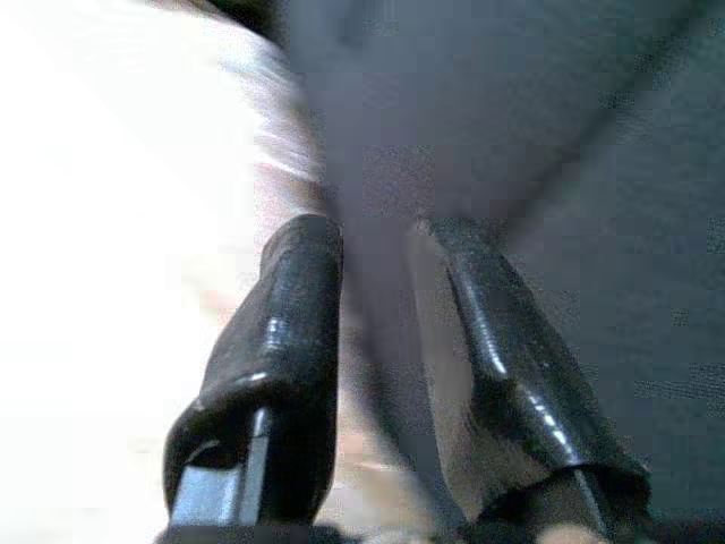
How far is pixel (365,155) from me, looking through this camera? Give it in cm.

31.4cm.

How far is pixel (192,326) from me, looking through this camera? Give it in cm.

20.4cm.

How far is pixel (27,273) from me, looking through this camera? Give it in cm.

18.4cm.

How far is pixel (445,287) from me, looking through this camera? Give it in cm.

7.2cm.

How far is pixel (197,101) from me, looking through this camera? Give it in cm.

33.0cm.

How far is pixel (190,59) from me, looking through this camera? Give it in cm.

35.7cm.

